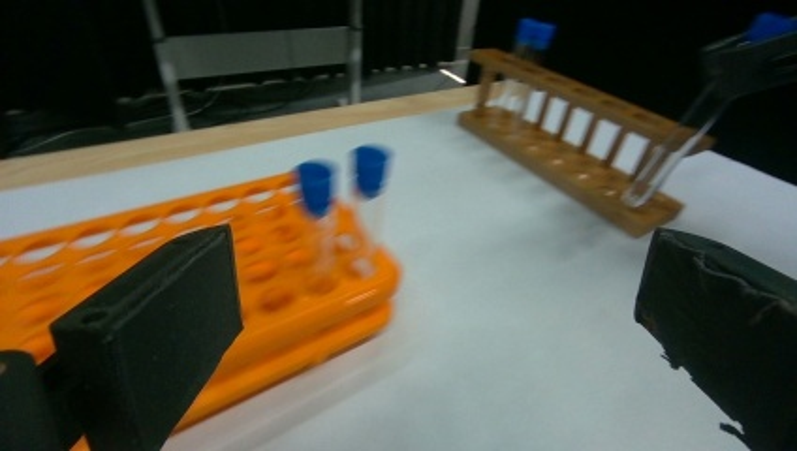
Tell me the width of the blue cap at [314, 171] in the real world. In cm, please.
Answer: 1.1 cm
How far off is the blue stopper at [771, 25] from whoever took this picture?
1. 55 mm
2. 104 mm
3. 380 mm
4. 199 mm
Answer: 4.
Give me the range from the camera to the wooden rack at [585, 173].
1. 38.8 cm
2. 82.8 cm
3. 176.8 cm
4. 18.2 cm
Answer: 1.
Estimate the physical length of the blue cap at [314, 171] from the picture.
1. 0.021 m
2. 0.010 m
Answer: 1.
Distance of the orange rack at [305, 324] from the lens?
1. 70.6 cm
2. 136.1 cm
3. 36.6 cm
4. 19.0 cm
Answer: 4.
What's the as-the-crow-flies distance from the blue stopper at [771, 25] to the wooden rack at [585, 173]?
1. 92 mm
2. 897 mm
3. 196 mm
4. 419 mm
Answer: 3.
